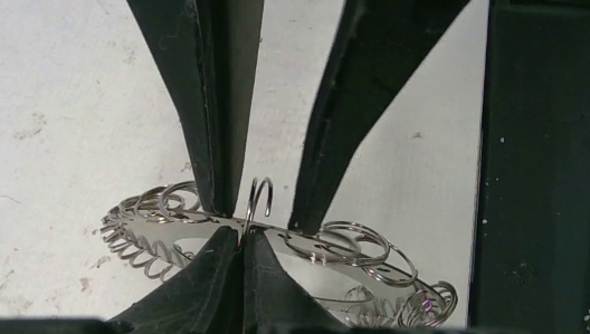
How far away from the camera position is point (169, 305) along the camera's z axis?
0.273 ft

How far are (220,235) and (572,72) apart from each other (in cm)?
29.5

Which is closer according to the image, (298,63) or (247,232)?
(247,232)

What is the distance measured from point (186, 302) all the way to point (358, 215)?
214mm

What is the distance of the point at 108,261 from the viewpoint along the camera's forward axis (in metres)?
0.28

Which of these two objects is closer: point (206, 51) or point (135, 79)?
point (206, 51)

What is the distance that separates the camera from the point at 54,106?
0.34 metres

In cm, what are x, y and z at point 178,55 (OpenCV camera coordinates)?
(-2.4, -2.3, 10.0)

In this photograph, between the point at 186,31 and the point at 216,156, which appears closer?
the point at 186,31

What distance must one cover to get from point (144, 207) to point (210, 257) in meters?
0.06

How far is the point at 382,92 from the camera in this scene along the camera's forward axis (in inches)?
3.92

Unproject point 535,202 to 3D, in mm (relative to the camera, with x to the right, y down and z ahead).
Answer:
(139, 21, 289)

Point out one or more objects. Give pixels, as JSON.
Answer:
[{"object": "keyring", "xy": [158, 227]}, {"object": "ring", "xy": [247, 226]}]

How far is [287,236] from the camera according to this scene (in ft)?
0.48

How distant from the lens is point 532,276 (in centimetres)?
26.8

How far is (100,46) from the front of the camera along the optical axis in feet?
1.21

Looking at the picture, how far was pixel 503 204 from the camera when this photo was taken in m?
0.29

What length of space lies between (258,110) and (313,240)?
194mm
